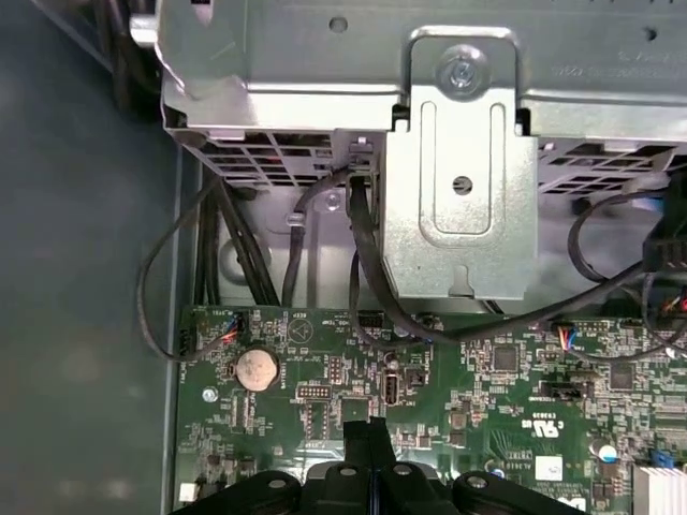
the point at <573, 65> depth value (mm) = 134
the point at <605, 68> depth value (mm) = 134
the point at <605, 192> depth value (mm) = 209
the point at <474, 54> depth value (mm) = 135
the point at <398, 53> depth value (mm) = 135
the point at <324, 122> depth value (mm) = 137
